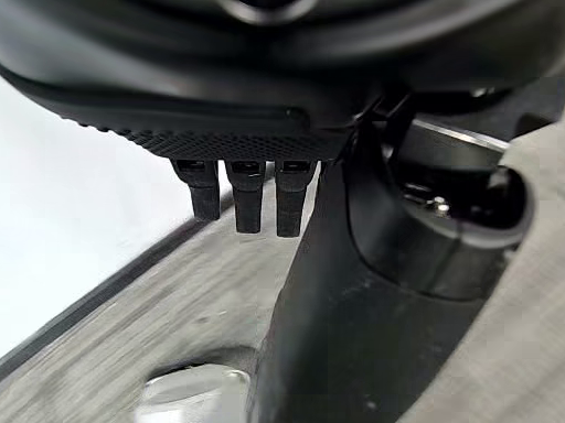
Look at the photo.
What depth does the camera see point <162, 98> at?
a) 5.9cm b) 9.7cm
a) 5.9cm

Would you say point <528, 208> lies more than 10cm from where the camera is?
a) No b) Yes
a) No

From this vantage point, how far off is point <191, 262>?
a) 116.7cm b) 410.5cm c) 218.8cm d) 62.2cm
d) 62.2cm

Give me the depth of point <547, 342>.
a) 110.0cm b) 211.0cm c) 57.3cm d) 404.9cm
c) 57.3cm

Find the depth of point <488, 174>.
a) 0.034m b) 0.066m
b) 0.066m

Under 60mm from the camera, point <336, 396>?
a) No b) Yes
a) No

